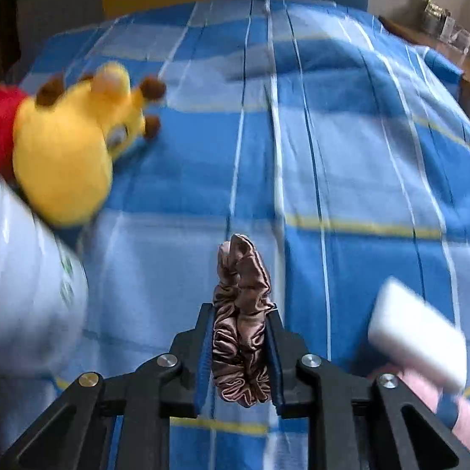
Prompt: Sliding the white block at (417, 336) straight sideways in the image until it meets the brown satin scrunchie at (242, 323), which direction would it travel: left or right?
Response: Left.

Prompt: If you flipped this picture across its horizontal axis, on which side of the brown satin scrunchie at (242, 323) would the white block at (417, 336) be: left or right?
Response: Right.

